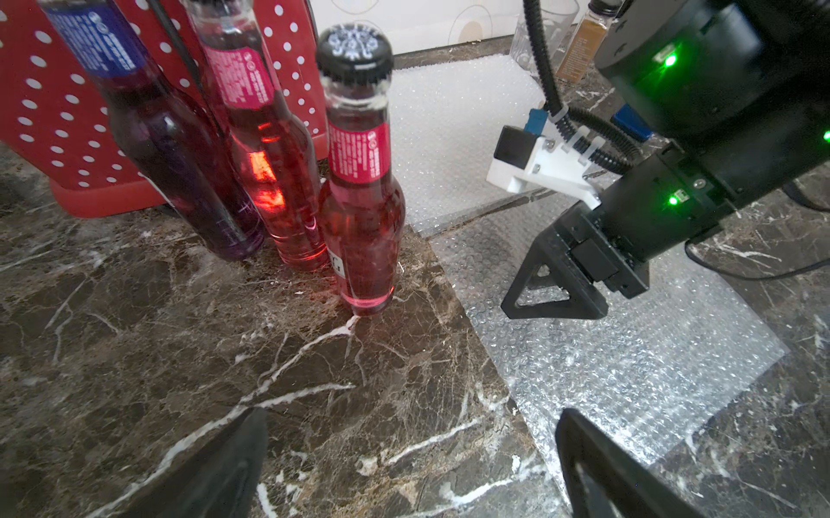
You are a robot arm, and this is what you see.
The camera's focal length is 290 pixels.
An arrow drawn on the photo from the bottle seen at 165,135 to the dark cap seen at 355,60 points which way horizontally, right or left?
right
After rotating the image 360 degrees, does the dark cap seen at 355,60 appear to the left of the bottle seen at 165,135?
no
